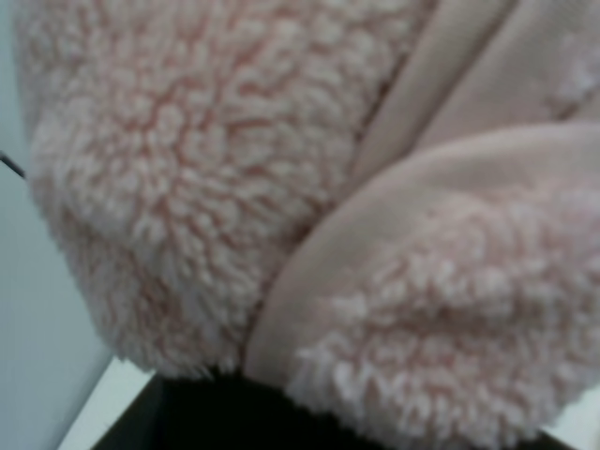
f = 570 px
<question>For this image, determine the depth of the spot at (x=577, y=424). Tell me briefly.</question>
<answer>The spot at (x=577, y=424) is at a depth of 34.7 centimeters.</answer>
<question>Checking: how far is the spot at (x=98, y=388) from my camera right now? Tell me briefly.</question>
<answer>From where the picture was taken, the spot at (x=98, y=388) is about 43.2 centimeters away.</answer>
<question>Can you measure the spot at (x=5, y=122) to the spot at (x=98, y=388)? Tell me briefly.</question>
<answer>Between the spot at (x=5, y=122) and the spot at (x=98, y=388), the distance is 31.0 centimeters.</answer>
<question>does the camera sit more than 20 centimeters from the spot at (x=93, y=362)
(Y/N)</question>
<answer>Y</answer>
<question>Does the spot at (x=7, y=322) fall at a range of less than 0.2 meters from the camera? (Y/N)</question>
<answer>N</answer>
